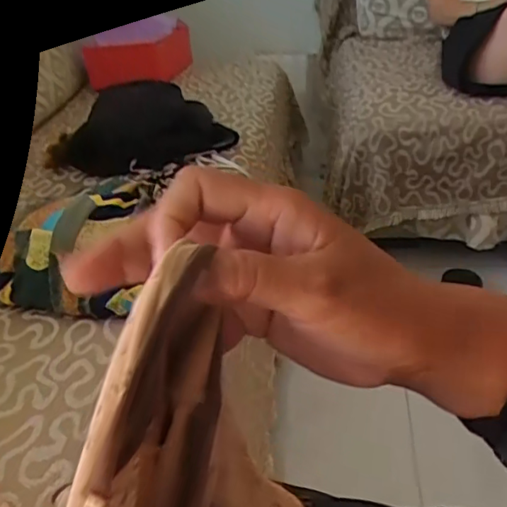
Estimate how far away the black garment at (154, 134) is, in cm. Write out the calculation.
Edge pixels: (46, 161), (239, 135)
Actual span ≈ 37.3 cm
Apparent span = √((239 − 46)² + (161 − 135)²) = 195 px
Focal length ≈ 530 px
Depth = focal length × actual span / apparent span = 530 × 37.3 / 195 = 101.4 cm
